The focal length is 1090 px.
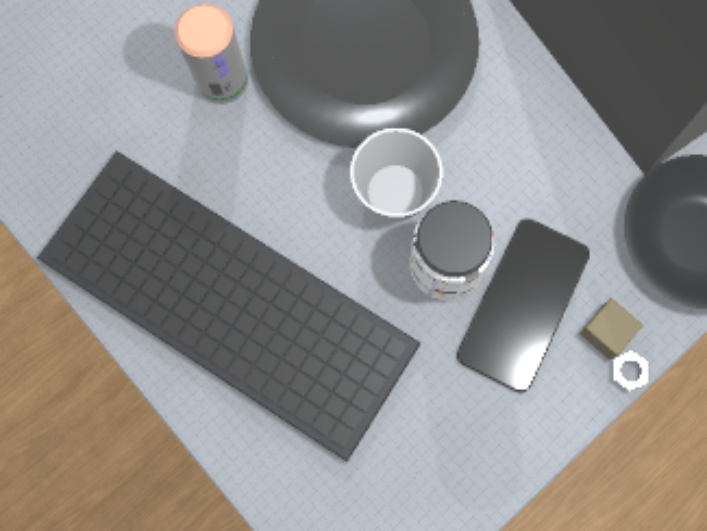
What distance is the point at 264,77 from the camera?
1.10 metres

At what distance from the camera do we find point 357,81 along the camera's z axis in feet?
3.63

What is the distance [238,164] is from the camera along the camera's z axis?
3.600 ft

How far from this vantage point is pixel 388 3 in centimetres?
112.4

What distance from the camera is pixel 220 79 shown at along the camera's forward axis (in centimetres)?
104.1

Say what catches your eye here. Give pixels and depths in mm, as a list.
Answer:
- block [612,329]: 1017 mm
- bowl [703,231]: 1069 mm
- jar [451,249]: 947 mm
- cup [397,173]: 1088 mm

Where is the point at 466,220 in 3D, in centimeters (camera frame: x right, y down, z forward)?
(9.9, -3.9, 95.1)

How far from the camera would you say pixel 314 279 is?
3.472 ft

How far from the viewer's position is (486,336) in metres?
1.05

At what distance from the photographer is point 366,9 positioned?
44.21 inches

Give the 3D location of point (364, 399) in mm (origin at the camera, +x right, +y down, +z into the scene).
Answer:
(10, 125, 1032)
